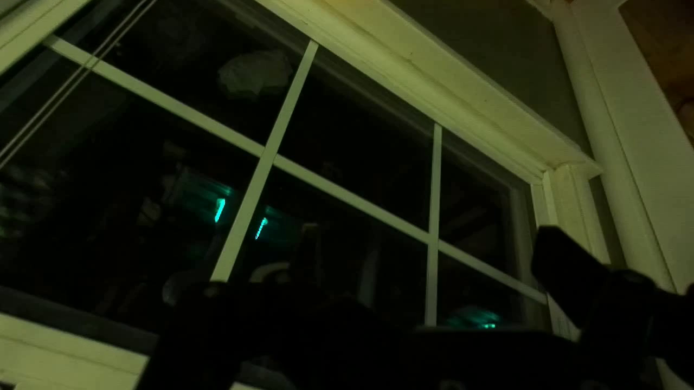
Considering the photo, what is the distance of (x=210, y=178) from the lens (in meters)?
0.443

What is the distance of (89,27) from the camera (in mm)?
438

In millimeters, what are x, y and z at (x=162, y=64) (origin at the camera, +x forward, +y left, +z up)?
(470, 221, 156)

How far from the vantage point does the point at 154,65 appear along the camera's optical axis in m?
0.463

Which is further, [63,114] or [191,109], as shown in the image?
[191,109]

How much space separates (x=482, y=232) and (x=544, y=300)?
0.157 m

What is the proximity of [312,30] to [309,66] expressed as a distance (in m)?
0.068

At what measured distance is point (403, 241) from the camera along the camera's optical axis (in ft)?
1.823

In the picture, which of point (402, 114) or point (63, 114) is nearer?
point (63, 114)

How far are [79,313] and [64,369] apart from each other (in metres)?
0.058

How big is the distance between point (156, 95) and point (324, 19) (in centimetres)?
29.9

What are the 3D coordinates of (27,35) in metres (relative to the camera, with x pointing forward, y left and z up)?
(0.390, 0.316, 0.158)

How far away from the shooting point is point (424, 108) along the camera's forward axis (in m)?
0.716

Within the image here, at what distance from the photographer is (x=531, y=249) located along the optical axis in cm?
73.7

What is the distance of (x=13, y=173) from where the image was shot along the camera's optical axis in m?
0.349

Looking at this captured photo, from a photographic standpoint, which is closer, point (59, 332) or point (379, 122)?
point (59, 332)

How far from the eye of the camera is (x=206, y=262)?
39.8cm

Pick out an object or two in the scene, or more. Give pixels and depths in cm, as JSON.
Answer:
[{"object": "panes", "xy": [352, 157], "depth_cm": 57.6}]
